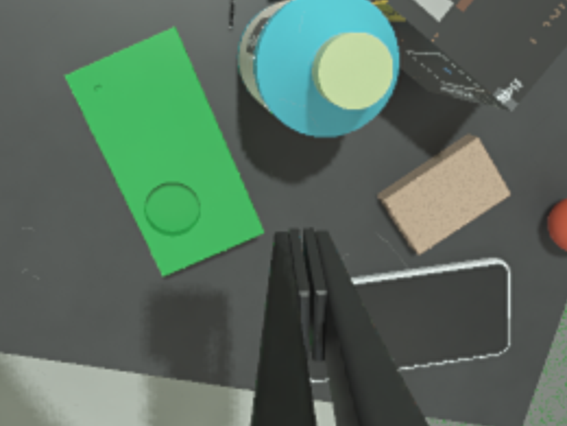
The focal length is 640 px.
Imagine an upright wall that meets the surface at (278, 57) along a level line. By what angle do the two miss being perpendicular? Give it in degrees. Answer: approx. 57 deg
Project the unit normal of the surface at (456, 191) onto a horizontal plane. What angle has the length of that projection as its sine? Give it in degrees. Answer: approx. 0 deg
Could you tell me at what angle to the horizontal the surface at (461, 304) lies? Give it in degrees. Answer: approx. 0 deg
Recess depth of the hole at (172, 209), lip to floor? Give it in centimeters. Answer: approx. 1 cm
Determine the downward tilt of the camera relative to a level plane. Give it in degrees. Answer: approx. 72 deg
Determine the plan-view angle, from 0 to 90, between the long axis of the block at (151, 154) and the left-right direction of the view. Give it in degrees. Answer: approx. 68 deg
